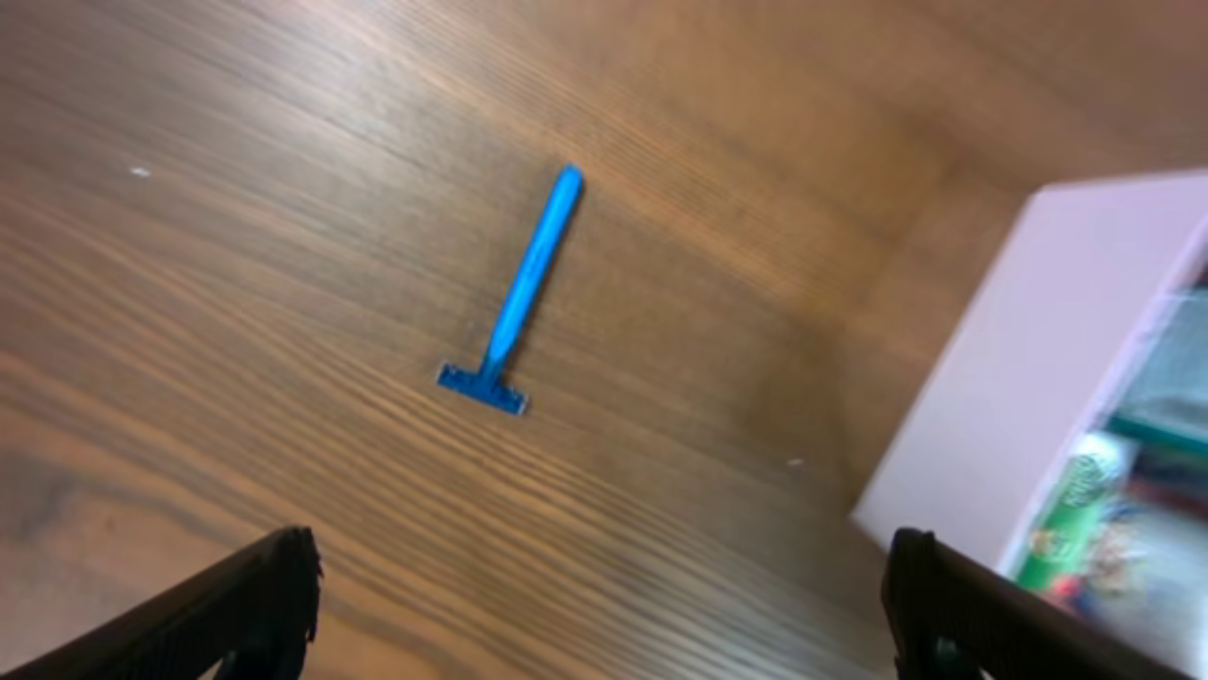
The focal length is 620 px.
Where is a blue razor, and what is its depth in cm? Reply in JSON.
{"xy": [480, 384], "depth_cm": 28.1}
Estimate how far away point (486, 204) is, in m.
0.279
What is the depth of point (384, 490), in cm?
29.5
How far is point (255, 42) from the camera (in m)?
0.260
